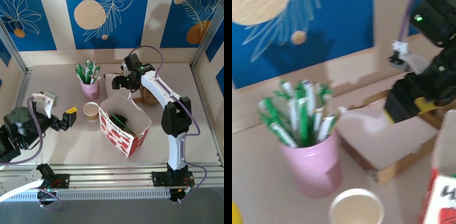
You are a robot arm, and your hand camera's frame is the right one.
The Euclidean distance from the point at (418, 105) to the cup at pixel (356, 217) measures 9.9 inches.
Comparing the point at (295, 136) with the point at (401, 180), the nearer to the camera is the point at (295, 136).
The distance separating the point at (401, 180) and the point at (455, 56) is roughly 12.0 inches.
Of the cup at pixel (356, 217) and the point at (418, 105), the camera is farther from the cup at pixel (356, 217).
From the lens, the point at (425, 141) is about 23.5 inches away.
The actual distance between the point at (308, 152) and the point at (356, 29) is close to 16.6 inches.
Depth comparison of the point at (356, 29) and the point at (308, 152): the farther is the point at (356, 29).
Looking through the camera, the point at (455, 56) is about 14.3 inches away.
